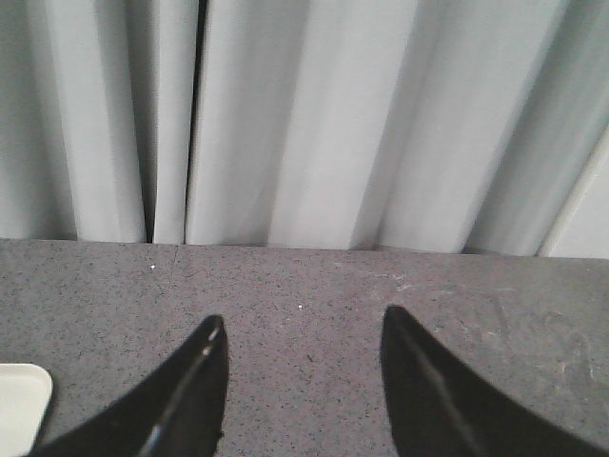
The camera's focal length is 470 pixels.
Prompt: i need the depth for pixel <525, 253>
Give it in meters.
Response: 0.734 meters

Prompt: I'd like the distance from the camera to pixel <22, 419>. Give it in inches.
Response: 16.7 inches

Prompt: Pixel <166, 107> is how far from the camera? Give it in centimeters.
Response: 52.8 centimeters

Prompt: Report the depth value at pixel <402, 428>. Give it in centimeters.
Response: 9.7 centimeters

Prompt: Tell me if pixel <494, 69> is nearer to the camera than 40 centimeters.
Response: no

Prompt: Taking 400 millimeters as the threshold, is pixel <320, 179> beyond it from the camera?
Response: yes

